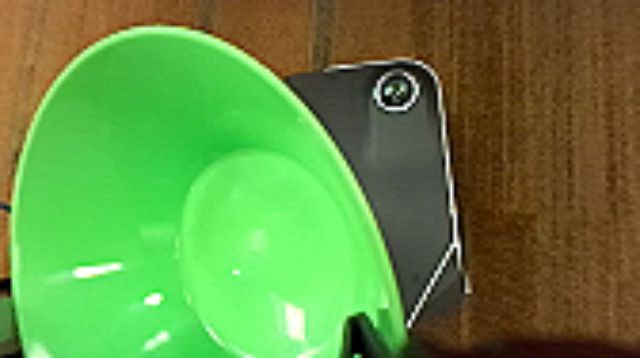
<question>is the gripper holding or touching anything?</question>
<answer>a dark tip at the bottom, likely the gripper's, seems to be at the edge of the green bowl.</answer>
<question>Distance, the spot at pixel <287, 17> to the spot at pixel <207, 184> in cm? Roughly is fine.</question>
<answer>77 cm</answer>
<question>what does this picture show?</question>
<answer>it shows a green bowl tipped up in front of a dark grey phone-like object, with a brown wood-look surface behind.</answer>
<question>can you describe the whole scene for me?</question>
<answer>a shiny bright green bowl is tilted toward the camera and fills much of the left side. behind it is a dark grey, phone-like object with a light edge and a round lens-like circle near its top. they're in front of a brown, wood-look surface, with some dark shapes along the bottom edge.</answer>
<question>How far does the camera sit from the spot at pixel <489, 203> in cm? Roughly is fine.</question>
<answer>66 cm</answer>
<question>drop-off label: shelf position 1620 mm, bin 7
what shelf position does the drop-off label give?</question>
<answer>the shelf position is 1620 mm.</answer>
